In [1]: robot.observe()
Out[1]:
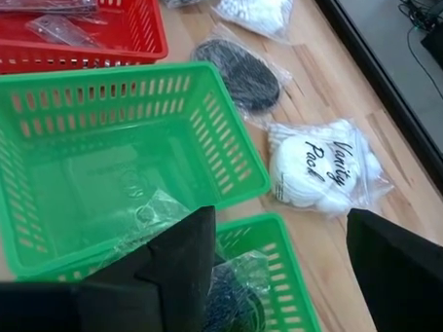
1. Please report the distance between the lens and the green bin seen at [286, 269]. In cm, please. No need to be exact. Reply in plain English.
About 20 centimetres from the camera.
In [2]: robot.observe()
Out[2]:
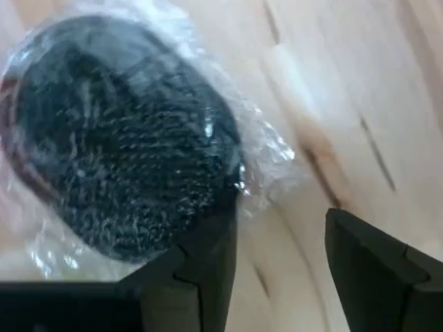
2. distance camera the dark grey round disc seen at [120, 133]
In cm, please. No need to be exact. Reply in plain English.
12 centimetres, roughly.
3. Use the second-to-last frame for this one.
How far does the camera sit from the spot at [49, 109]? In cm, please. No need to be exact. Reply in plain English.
Around 22 centimetres.
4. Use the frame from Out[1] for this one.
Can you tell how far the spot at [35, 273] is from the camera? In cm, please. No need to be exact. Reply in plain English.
The depth is 15 centimetres.
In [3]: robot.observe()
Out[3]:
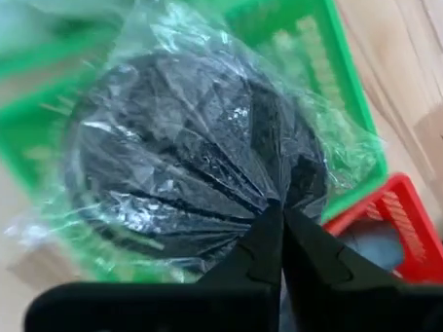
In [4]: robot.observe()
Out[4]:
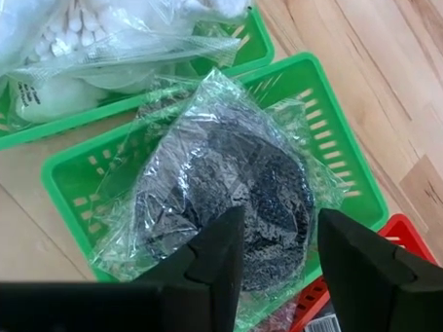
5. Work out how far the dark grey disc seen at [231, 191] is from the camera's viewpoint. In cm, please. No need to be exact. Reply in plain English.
Maybe 14 centimetres.
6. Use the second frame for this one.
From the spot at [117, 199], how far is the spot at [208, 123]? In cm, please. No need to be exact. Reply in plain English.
approx 4 centimetres
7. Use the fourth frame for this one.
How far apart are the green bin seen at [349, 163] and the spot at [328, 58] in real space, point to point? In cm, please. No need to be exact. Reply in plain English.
11 centimetres
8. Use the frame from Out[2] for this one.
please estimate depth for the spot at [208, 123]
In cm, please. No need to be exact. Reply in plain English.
The depth is 11 centimetres.
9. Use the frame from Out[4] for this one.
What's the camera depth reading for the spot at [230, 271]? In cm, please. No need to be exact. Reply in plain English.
8 centimetres or so.
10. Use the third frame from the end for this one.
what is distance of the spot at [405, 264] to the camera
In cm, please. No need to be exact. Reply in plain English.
Roughly 6 centimetres.
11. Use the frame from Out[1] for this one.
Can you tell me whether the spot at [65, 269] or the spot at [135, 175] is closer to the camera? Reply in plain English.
The nearer one is the spot at [65, 269].
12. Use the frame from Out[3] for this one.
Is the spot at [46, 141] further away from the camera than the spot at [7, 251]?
No.
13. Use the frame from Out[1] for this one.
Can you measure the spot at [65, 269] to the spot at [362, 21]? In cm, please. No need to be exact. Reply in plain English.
The distance is about 253 centimetres.
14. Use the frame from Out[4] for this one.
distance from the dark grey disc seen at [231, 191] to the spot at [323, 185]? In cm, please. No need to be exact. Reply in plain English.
The distance is about 6 centimetres.
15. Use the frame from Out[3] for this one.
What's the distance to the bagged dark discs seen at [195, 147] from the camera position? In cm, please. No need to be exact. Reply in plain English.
I'd say 12 centimetres.
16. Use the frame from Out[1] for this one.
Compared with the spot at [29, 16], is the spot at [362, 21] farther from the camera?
Yes.
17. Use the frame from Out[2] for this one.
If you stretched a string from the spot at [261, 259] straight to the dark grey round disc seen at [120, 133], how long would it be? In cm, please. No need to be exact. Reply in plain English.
Straight line: 7 centimetres.
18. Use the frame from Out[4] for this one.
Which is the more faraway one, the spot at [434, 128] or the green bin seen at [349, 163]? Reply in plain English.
The spot at [434, 128] is further.
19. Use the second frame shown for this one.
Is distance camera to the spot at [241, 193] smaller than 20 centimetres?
Yes.
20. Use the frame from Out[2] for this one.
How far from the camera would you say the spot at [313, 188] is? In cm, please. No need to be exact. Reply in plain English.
Looks like 11 centimetres.
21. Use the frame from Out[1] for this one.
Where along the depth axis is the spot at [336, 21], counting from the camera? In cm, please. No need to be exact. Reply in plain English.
Roughly 43 centimetres from the viewpoint.
